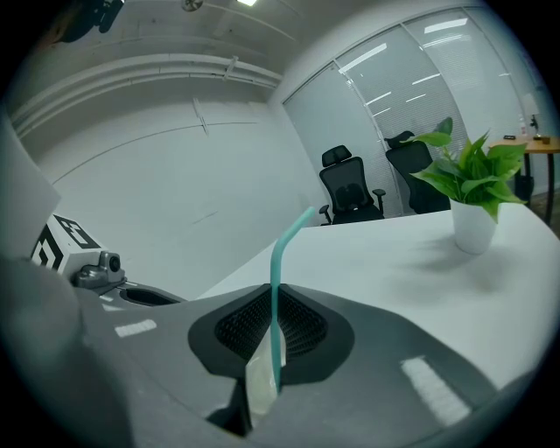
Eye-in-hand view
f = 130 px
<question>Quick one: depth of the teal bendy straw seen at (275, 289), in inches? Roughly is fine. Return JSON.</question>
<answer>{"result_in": 4}</answer>
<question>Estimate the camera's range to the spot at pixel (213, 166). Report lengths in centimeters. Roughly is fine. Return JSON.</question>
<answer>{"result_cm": 137}</answer>
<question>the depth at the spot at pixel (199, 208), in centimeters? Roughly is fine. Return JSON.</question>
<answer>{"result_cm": 125}</answer>
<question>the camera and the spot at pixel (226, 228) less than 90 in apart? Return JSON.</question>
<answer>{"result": true}</answer>
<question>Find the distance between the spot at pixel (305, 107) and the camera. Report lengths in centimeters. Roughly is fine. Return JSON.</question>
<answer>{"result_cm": 162}</answer>
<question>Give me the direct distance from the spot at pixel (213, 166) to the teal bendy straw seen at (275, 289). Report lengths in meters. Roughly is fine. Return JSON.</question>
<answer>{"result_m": 1.63}</answer>
